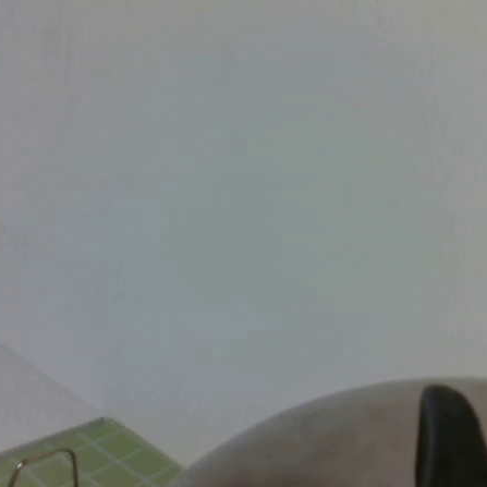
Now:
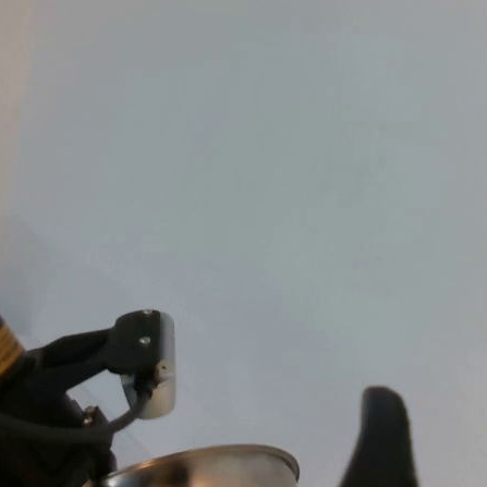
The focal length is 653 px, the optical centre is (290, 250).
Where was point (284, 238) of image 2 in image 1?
[163, 124]
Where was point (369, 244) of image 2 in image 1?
[256, 117]
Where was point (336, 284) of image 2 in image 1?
[226, 168]
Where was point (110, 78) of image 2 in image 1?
out of view
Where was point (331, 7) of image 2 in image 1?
out of view
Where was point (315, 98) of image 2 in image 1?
out of view
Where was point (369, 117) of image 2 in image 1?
out of view
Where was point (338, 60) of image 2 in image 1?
out of view
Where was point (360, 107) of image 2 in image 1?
out of view
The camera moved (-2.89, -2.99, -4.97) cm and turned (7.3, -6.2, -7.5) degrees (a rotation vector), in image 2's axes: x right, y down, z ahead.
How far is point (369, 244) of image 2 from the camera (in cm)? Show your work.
Same point in image 1: (256, 117)
Lens distortion: small
Without the rotation = (256, 117) rotated by (-7.3, 6.2, 7.5) degrees = (339, 203)
Parallax in y = 203 - 244 = -41 px
Pixels from centre = 203 - 250 = -47 px
Depth = (focal length * move down - pixels from centre * move ahead) / parallax = (653 * (-2.99) - (-47) * (-4.97)) / (-41) = (-1952.47 - 233.59) / (-41) = -2186.06 / (-41) = 53.3 cm
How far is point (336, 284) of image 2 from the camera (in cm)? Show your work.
Same point in image 1: (226, 168)
Lens distortion: small
Without the rotation = (226, 168) rotated by (-7.3, 6.2, 7.5) degrees = (303, 249)
Parallax in y = 249 - 284 = -35 px
Pixels from centre = 249 - 250 = -1 px
Depth = (focal length * move down - pixels from centre * move ahead) / parallax = (653 * (-2.99) - (-1) * (-4.97)) / (-35) = (-1952.47 - 4.97) / (-35) = -1957.44 / (-35) = 55.9 cm
